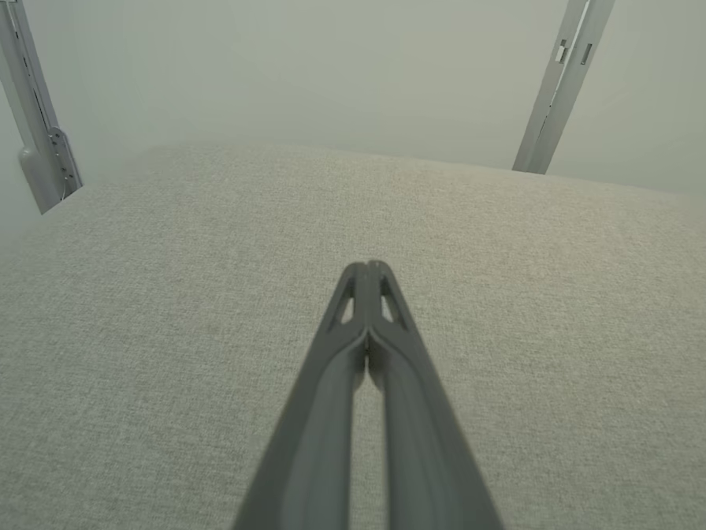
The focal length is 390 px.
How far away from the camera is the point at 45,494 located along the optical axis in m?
0.169

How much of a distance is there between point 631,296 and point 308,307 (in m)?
0.244

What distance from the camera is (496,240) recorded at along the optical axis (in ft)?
1.095

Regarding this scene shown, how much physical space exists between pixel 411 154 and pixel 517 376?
64.0 cm

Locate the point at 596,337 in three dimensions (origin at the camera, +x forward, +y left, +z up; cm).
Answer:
(25.8, -16.2, -4.8)

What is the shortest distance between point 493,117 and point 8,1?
2.968 feet

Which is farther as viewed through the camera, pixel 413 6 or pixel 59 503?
pixel 413 6

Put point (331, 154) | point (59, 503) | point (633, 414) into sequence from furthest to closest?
point (331, 154)
point (633, 414)
point (59, 503)

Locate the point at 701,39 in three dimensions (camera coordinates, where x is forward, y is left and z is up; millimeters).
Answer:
(637, -610, 395)

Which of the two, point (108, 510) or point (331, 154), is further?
point (331, 154)

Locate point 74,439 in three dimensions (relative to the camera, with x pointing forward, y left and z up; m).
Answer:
(0.187, 0.138, -0.087)

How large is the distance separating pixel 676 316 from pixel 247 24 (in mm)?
740

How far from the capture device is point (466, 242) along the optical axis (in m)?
0.328

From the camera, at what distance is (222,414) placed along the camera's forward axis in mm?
204

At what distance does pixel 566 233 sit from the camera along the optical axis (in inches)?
14.01

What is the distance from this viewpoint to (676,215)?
422 mm

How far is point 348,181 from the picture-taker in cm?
40.5

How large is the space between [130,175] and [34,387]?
26.7cm

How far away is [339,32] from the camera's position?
66.9 centimetres

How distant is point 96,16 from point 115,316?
2.344ft

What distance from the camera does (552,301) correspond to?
0.280 m

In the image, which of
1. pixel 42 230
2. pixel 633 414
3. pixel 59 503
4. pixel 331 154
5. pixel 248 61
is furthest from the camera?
pixel 248 61

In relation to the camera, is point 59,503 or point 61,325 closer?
point 59,503
